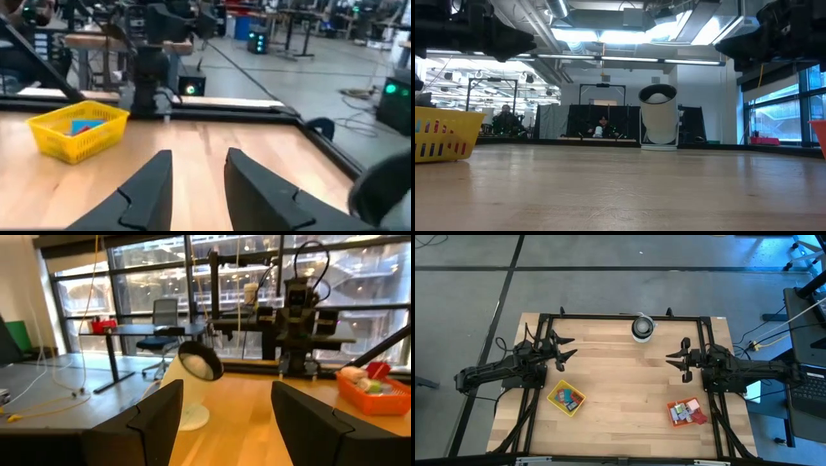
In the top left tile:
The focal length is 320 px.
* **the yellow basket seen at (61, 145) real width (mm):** 167
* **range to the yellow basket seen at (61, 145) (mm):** 505
